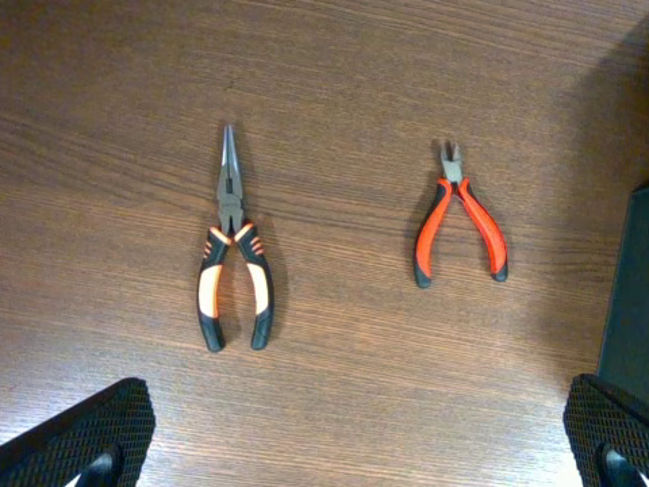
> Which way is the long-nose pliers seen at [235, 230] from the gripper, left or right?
Left.
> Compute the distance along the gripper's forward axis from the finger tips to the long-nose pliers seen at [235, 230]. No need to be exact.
About 22 cm.
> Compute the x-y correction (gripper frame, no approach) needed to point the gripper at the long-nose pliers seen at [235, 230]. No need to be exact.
Left 9 cm; down 6 cm.
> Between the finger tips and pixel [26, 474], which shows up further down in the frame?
Pixel [26, 474].
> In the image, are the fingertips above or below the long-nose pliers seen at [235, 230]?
Below.
